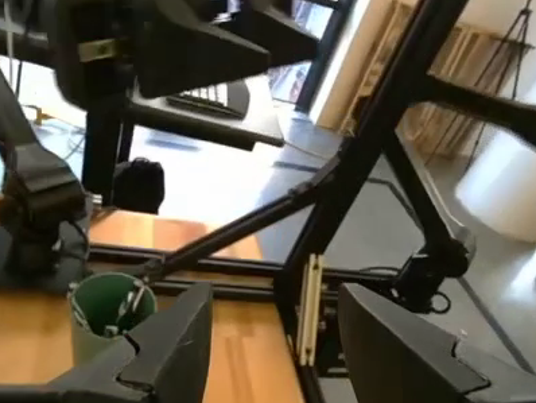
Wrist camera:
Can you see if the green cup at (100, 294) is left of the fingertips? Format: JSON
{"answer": true}
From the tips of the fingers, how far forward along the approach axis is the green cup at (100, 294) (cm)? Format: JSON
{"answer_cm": 31.0}
